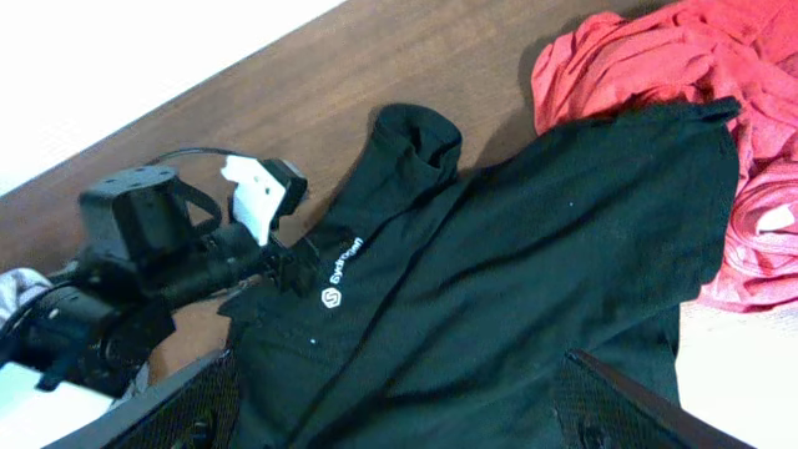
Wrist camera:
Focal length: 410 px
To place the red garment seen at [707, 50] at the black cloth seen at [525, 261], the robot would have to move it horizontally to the left in the image.
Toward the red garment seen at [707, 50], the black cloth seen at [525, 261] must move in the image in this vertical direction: up.
